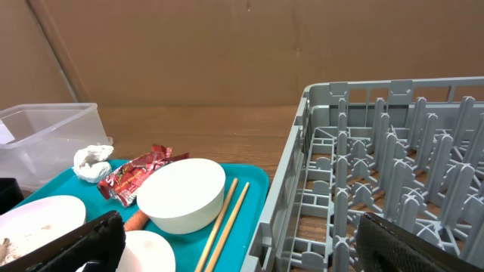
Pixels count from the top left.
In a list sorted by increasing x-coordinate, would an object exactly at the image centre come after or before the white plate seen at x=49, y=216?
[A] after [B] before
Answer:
A
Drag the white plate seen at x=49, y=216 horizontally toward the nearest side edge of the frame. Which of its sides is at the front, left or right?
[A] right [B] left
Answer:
B
